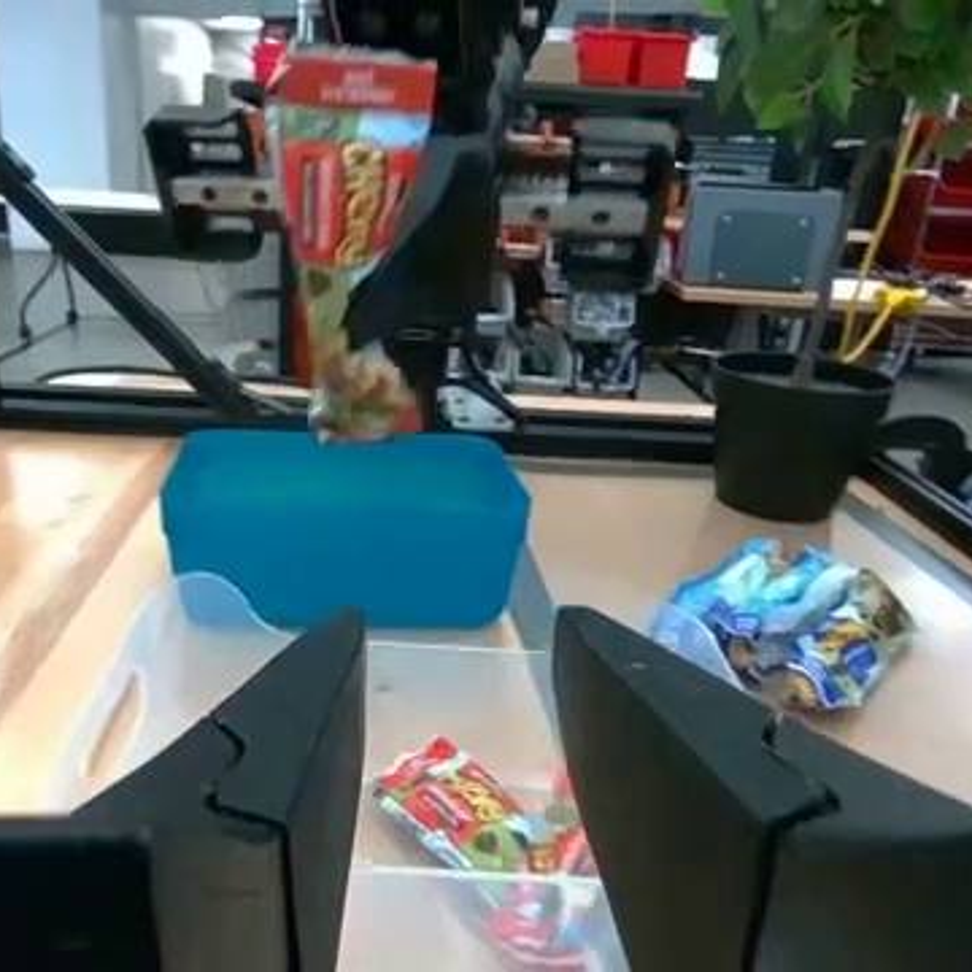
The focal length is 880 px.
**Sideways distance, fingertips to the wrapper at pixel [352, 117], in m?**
left: 0.018

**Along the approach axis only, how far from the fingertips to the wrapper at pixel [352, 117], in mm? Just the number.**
152

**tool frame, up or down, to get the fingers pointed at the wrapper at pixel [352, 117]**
up

